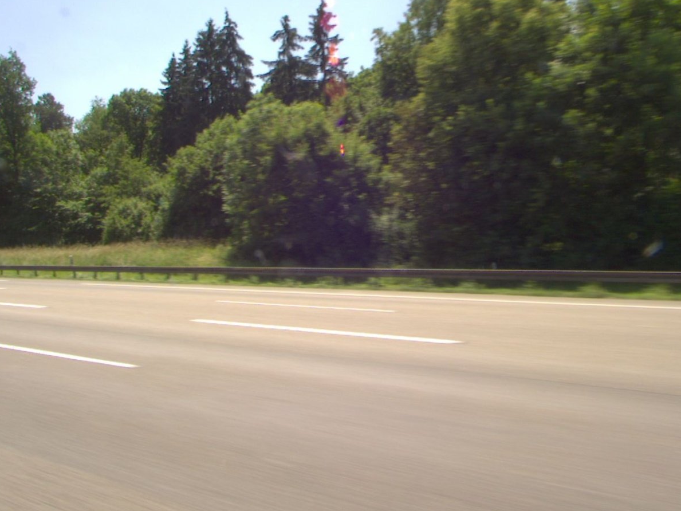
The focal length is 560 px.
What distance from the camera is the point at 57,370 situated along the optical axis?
23.6 feet

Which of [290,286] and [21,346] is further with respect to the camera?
[290,286]

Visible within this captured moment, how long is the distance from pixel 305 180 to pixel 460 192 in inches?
334

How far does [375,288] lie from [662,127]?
1197 cm

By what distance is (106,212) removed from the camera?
5634 cm

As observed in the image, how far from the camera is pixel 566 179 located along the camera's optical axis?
22.5 m

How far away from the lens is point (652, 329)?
10383 millimetres

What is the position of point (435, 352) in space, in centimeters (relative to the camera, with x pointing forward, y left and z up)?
(839, -142, -138)

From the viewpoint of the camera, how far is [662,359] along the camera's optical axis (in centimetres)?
768

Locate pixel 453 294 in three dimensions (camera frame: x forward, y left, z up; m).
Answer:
(18.99, -3.84, -1.26)

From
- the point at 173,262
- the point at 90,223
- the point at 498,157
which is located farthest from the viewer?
the point at 90,223

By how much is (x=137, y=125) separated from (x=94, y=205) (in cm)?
2550

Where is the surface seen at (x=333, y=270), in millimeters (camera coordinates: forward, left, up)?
(22787, 302, -600)

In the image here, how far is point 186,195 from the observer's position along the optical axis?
45020 mm

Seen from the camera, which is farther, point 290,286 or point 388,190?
point 388,190

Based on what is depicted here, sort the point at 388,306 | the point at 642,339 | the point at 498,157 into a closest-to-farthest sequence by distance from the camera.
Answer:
the point at 642,339, the point at 388,306, the point at 498,157

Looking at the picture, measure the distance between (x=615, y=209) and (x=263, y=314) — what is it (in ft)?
49.3

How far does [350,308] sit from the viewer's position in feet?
47.6

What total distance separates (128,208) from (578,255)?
39.4m

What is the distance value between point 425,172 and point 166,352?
737 inches

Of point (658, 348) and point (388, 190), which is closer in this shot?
point (658, 348)

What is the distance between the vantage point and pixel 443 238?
81.5 ft

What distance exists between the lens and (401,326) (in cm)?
1124
